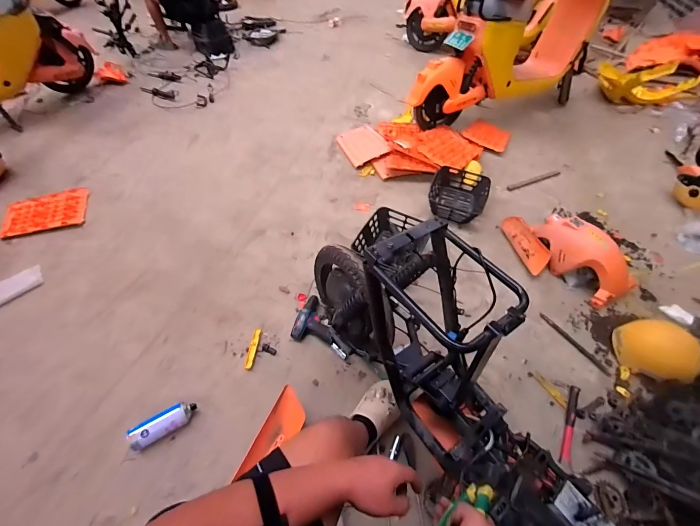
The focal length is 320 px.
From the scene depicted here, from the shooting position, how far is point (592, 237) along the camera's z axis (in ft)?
4.611

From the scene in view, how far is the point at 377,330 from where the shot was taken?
2.295 feet

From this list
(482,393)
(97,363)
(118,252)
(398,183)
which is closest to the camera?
(482,393)

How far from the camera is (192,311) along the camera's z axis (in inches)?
50.24

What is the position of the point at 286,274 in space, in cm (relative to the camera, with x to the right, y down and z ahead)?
(-28.0, 4.9, 141.9)

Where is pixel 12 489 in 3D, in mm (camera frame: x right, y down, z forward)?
(-925, 619, 890)

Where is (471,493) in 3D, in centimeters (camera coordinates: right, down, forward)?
(20.9, 39.7, 56.0)

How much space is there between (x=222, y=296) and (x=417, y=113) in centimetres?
171.1

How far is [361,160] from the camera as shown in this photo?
198.7 cm

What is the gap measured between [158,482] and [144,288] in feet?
2.446

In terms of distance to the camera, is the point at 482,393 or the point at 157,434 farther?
the point at 157,434

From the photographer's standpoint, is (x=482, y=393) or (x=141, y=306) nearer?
(x=482, y=393)

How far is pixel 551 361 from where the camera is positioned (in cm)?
126.7

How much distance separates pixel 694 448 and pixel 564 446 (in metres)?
0.390

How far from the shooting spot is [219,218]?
1606 mm

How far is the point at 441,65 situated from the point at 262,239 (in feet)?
4.960

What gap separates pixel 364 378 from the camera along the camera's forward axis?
114.4 centimetres

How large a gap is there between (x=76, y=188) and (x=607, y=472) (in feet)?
8.279

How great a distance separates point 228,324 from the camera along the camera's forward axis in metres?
1.245

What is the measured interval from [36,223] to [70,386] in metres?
0.856

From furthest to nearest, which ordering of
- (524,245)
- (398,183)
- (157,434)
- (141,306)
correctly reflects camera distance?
1. (398,183)
2. (524,245)
3. (141,306)
4. (157,434)

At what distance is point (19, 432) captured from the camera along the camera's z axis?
0.968 m

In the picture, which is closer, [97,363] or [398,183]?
[97,363]
